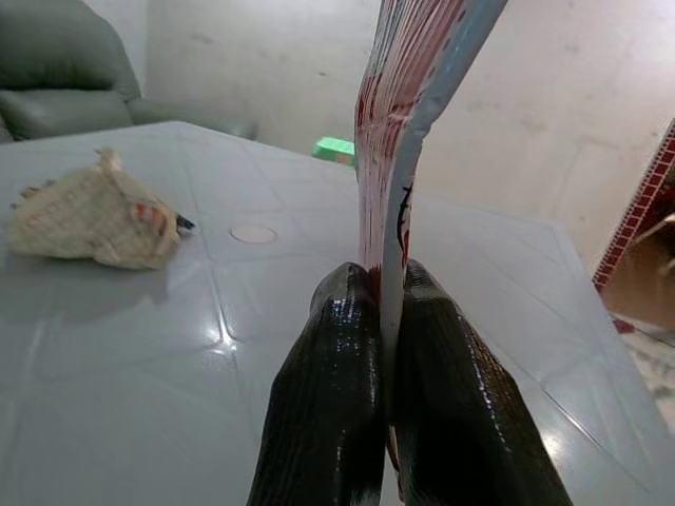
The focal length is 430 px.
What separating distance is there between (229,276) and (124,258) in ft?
0.264

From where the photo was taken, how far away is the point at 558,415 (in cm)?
28.5

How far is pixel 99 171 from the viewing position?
322 mm

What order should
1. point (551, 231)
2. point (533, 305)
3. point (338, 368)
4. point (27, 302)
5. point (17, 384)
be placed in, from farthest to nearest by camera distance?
point (551, 231)
point (533, 305)
point (27, 302)
point (17, 384)
point (338, 368)

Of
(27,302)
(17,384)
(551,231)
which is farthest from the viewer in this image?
(551,231)

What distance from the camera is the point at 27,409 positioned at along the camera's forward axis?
0.210m

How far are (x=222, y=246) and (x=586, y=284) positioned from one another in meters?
0.428

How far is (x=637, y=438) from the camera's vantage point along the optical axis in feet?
0.921

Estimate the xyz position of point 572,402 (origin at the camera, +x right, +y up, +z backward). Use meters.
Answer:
(0.166, -0.108, -0.301)

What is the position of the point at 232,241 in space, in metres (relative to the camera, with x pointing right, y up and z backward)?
(-0.103, 0.007, -0.425)

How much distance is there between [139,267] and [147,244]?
21 millimetres

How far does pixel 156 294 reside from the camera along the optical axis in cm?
31.5

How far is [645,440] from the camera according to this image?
0.919 ft

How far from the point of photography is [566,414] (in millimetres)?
288

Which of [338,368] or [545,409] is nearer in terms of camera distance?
[338,368]

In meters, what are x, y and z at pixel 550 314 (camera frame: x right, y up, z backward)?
(0.210, -0.064, -0.421)

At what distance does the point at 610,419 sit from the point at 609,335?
135 millimetres

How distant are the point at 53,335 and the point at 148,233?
0.101 meters

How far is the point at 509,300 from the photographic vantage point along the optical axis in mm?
435

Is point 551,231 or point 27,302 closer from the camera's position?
point 27,302

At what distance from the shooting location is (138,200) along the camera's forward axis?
328 millimetres

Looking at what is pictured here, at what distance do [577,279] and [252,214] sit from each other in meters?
0.401
